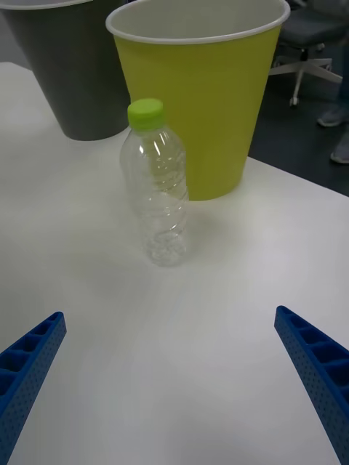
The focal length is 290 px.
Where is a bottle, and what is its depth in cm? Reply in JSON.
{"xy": [153, 163], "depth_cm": 25.5}
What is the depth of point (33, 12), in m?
0.405
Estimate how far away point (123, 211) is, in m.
0.454
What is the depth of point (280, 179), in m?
0.467
